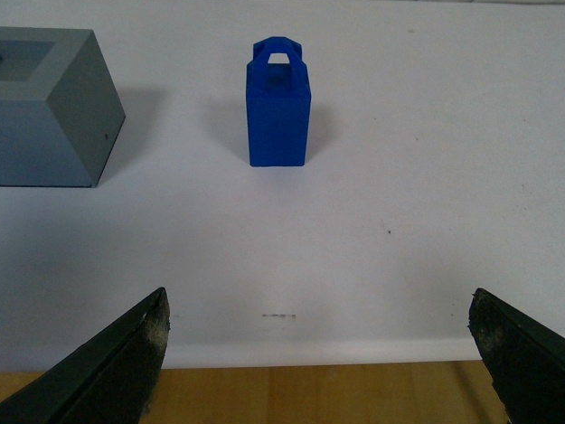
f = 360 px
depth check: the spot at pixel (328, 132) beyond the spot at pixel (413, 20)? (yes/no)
No
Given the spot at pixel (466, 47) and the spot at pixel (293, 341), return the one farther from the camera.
The spot at pixel (466, 47)
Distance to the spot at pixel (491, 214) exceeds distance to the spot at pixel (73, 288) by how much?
4.7 cm
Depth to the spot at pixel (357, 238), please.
26.1 cm
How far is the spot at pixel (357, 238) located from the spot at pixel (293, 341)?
8.9 cm
